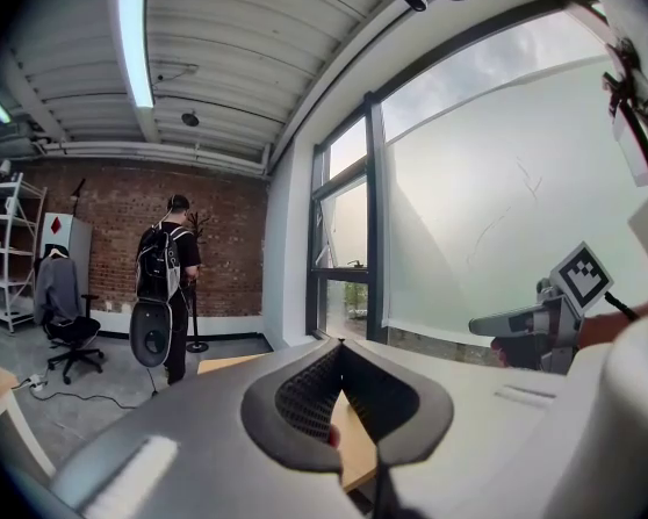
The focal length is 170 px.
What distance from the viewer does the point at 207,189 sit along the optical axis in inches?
90.03

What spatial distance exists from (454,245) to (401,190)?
0.49 meters

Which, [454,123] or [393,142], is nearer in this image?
[454,123]

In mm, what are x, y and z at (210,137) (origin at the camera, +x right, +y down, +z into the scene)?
(-1706, -1766, 2038)

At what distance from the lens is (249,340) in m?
2.42

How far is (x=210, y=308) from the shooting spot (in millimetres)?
2317

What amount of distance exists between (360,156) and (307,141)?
33.55 inches

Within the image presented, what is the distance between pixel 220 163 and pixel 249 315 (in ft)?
7.50

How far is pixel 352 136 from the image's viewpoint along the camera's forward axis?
154.2cm

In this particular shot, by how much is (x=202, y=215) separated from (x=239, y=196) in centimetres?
62.7

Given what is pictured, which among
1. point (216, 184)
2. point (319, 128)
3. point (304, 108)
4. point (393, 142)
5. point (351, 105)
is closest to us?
point (393, 142)

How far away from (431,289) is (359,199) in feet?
3.14

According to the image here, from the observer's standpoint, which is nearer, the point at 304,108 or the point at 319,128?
the point at 304,108

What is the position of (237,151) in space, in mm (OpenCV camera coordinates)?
(-1429, -1725, 2430)

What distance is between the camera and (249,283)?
2609 mm

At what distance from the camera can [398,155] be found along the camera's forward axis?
3.318 ft

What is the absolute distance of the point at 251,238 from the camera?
8.660ft

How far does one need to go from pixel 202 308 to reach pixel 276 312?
4.217ft

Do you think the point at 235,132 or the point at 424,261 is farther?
the point at 235,132

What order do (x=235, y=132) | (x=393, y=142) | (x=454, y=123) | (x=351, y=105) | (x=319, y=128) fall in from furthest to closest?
(x=235, y=132), (x=319, y=128), (x=351, y=105), (x=393, y=142), (x=454, y=123)

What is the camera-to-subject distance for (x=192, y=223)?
209.1cm

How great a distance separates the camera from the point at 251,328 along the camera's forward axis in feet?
8.51

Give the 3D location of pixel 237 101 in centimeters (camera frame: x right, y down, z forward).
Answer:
(-102.4, -177.0, 147.3)
